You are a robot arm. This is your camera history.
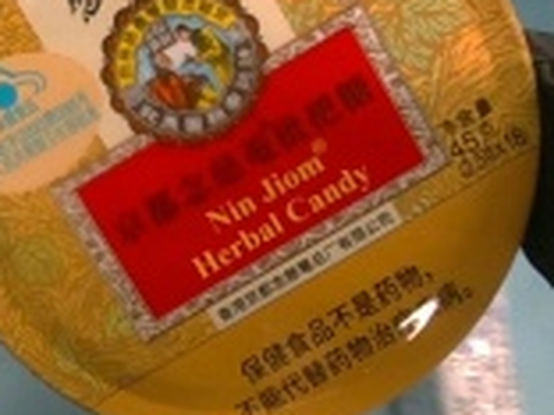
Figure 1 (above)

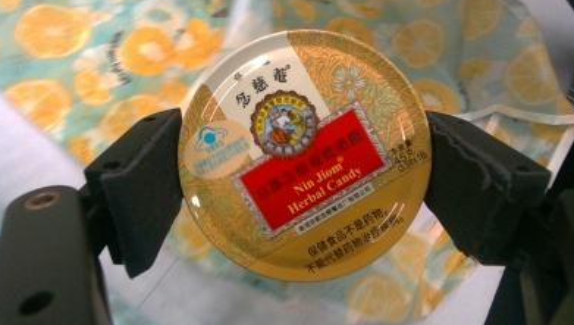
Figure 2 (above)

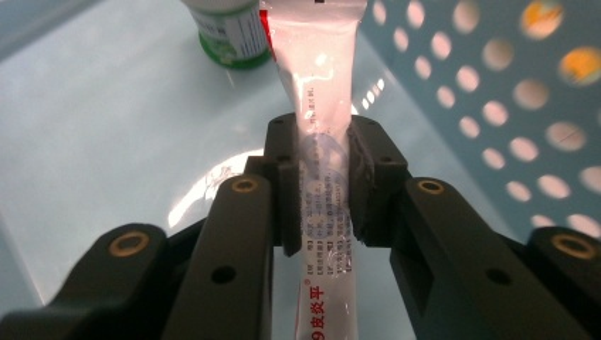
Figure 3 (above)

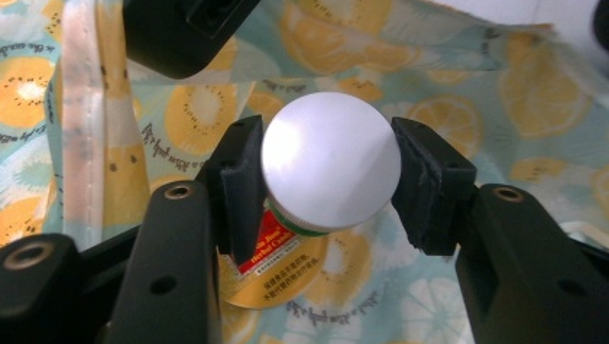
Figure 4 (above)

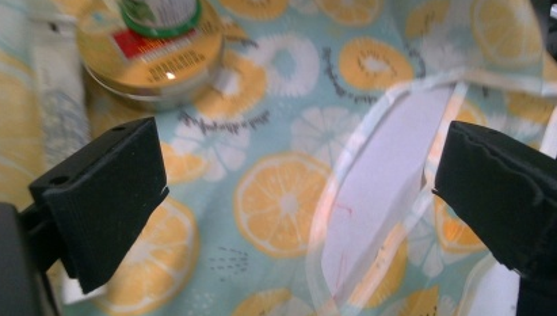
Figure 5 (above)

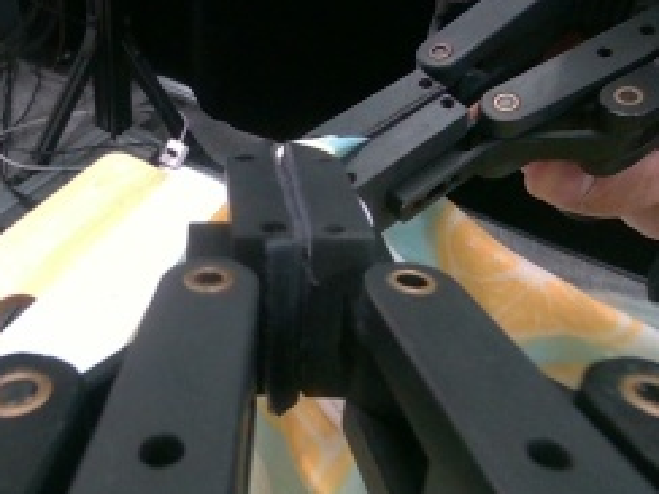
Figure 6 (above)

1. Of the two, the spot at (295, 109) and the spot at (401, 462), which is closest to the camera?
spot at (401, 462)
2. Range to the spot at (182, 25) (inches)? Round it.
61
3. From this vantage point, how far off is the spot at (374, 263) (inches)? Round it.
4
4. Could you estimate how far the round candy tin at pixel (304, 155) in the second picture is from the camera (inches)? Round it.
3
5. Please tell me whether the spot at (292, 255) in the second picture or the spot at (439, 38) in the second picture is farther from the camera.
spot at (439, 38) in the second picture
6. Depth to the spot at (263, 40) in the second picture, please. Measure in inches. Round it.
3
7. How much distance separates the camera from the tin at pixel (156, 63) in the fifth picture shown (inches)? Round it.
6
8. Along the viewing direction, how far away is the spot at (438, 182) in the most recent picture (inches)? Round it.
6
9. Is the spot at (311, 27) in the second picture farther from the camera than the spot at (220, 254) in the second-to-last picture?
Yes
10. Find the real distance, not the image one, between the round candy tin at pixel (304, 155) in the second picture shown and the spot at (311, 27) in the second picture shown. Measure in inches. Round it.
10
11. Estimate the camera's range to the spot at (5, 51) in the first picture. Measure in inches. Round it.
3
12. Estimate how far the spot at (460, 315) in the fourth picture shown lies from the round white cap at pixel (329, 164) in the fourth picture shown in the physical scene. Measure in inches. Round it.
5
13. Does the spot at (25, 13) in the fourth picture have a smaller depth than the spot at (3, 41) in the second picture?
Yes
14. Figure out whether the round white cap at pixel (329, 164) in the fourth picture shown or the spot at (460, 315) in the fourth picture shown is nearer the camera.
round white cap at pixel (329, 164) in the fourth picture shown
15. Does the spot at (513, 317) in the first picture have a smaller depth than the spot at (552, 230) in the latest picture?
Yes
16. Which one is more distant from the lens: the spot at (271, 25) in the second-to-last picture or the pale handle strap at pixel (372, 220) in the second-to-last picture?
spot at (271, 25) in the second-to-last picture
